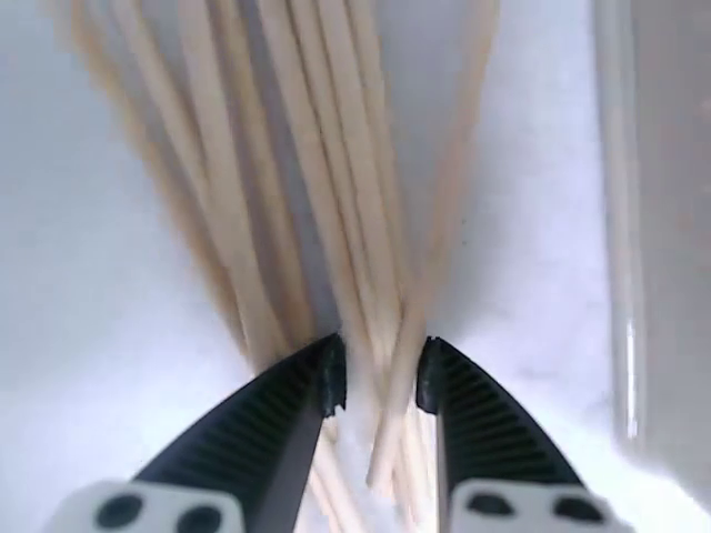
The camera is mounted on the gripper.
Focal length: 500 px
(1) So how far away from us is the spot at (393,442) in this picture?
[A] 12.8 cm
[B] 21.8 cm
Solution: A
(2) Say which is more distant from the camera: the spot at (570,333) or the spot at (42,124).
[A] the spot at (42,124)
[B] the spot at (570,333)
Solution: B
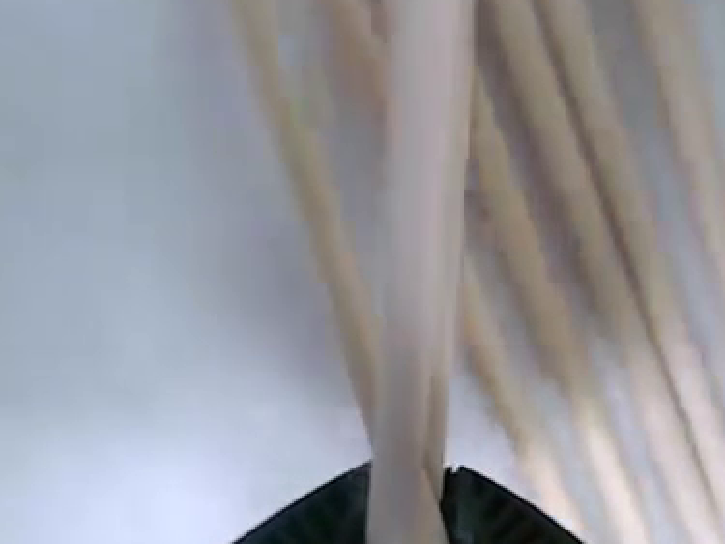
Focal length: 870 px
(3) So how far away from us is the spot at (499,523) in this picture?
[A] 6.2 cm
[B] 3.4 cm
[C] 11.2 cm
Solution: C
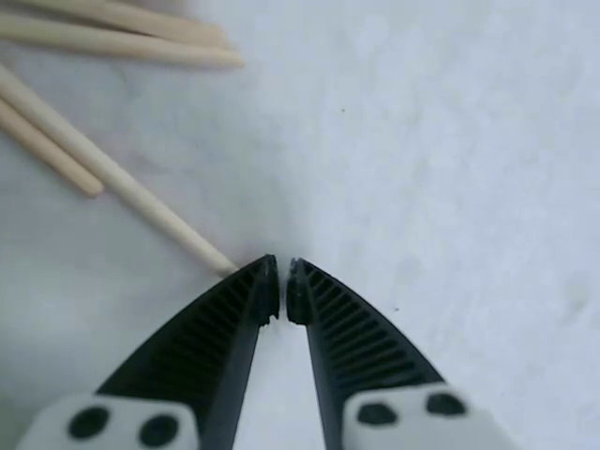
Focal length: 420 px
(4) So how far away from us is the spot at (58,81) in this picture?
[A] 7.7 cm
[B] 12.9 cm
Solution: B
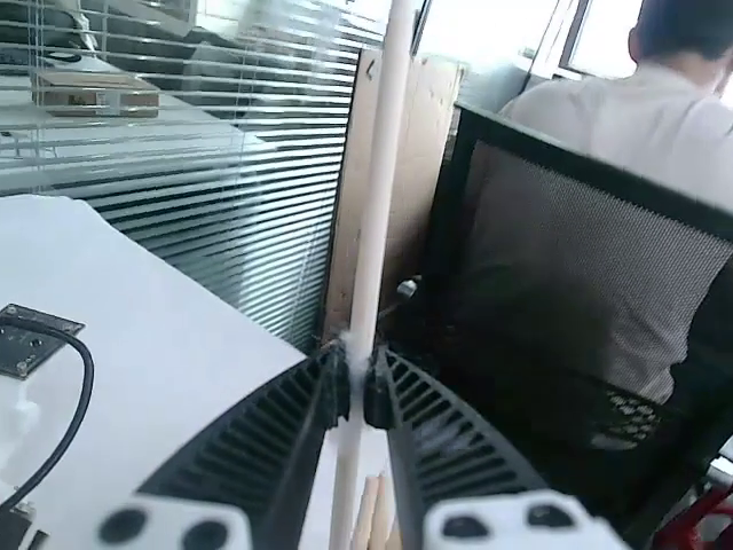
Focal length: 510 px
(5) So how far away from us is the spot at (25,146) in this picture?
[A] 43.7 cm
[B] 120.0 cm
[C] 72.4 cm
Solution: C
